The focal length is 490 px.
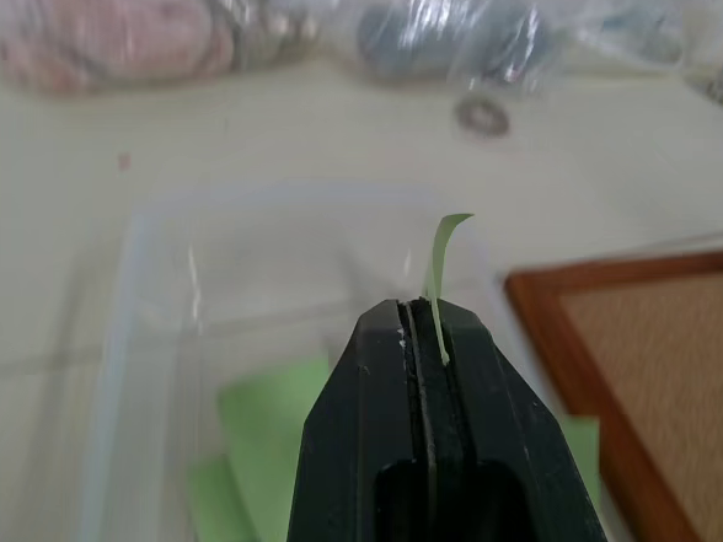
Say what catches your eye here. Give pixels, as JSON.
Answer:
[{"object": "thin green note", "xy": [442, 258]}]

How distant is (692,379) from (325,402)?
0.892ft

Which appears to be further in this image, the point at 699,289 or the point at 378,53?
the point at 378,53

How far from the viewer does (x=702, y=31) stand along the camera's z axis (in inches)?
19.25

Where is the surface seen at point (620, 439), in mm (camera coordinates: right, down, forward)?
(124, 81, 226)

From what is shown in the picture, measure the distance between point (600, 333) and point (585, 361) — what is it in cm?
2.7

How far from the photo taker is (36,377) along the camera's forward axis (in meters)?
0.220

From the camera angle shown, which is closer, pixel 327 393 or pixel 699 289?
pixel 327 393

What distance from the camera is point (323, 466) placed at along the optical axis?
0.196 ft

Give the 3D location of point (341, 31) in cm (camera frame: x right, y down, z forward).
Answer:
(-1.6, -18.4, 37.2)

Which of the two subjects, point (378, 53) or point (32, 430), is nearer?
point (32, 430)

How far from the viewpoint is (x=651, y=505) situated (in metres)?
0.205

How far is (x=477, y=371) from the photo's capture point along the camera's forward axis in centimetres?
6.8

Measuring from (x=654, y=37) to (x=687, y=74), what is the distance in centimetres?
11.4

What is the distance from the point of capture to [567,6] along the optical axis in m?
0.424

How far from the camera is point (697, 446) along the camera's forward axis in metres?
0.233

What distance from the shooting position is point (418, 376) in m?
0.070

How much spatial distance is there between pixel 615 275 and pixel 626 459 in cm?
12.8
